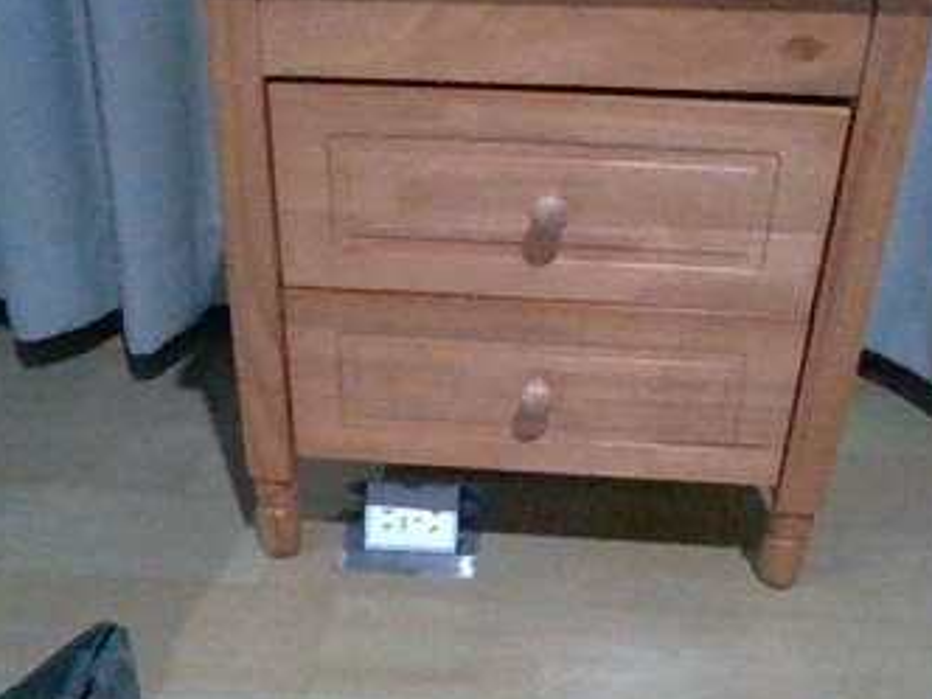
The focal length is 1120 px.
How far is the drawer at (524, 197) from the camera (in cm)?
72.7
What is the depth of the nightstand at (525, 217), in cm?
72.8
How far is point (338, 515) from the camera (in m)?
0.986
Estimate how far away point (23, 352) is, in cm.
123.4
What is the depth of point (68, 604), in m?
0.894
